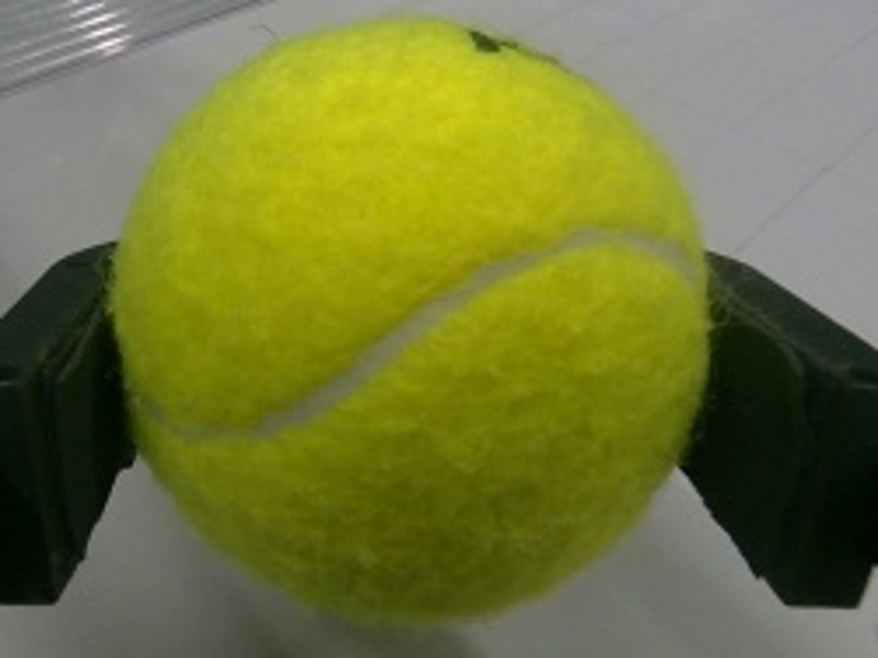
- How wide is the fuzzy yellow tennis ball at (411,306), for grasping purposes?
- Around 0.050 m across.
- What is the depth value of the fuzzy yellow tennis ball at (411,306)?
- Its depth is about 0.053 m.
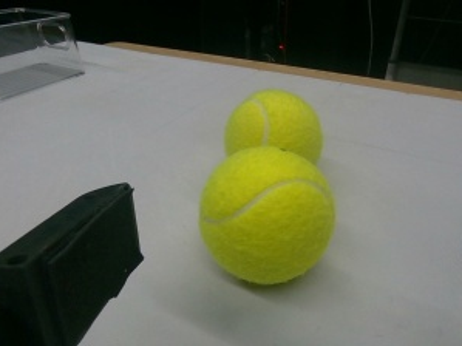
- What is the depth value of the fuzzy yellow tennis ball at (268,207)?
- Its depth is about 0.136 m.
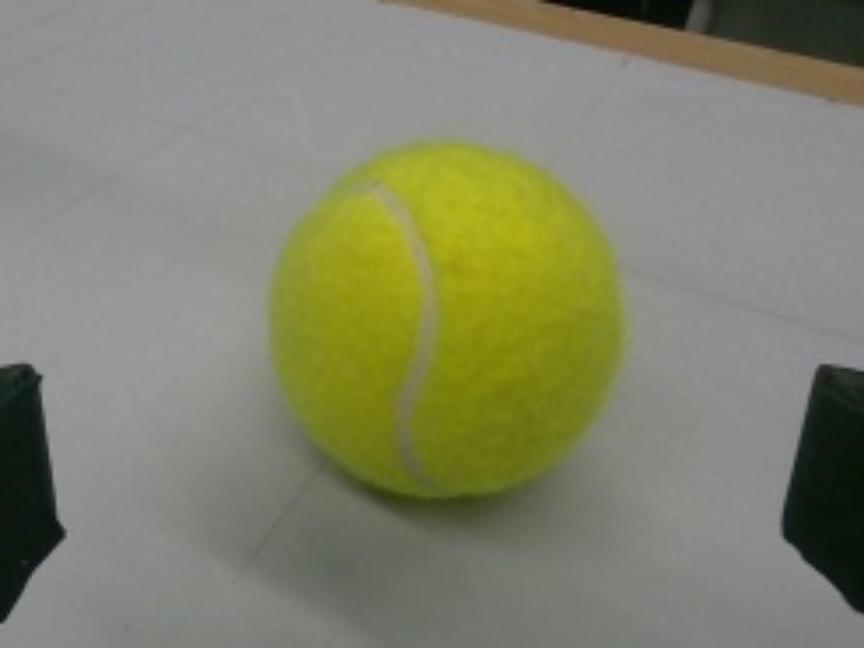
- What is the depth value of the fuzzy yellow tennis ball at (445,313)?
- Its depth is about 0.116 m.
